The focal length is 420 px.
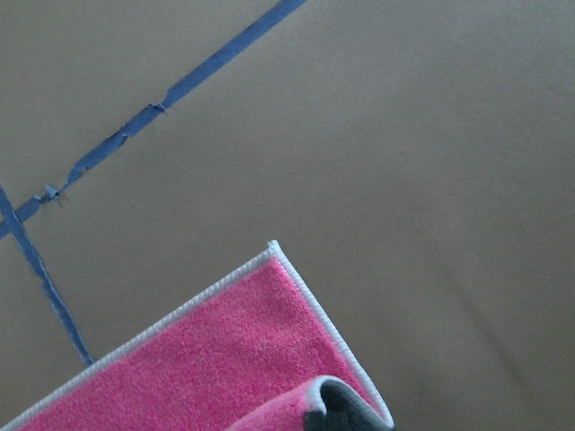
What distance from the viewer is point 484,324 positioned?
0.23 m

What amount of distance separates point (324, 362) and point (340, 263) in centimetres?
5.7

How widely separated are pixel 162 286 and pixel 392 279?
140 millimetres

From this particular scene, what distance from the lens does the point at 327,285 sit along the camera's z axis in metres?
0.24

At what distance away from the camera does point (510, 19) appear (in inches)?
9.01

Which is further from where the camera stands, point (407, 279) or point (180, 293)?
point (180, 293)

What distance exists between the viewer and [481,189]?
22.8 cm

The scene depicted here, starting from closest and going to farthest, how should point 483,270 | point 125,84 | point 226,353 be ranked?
1. point 483,270
2. point 226,353
3. point 125,84

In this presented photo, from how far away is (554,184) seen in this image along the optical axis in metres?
0.22

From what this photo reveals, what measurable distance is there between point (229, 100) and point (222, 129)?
1.9 centimetres

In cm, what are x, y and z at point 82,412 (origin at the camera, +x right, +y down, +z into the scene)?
(-13.2, 12.7, 26.4)

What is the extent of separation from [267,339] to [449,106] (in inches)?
6.68

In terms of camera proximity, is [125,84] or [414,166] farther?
[125,84]

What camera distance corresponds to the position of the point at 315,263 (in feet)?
0.80

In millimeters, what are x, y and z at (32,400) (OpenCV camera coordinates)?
(-170, 124, 274)

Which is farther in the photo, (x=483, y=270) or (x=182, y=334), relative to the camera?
(x=182, y=334)

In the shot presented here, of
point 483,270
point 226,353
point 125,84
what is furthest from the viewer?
point 125,84

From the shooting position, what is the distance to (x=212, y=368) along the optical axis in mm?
249

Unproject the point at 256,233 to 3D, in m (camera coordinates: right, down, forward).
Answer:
(-0.019, 0.011, 0.251)

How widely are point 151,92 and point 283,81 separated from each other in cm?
8.6

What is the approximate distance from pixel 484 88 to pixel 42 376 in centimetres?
32.7

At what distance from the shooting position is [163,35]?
26.7 cm

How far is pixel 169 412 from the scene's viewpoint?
25.3cm
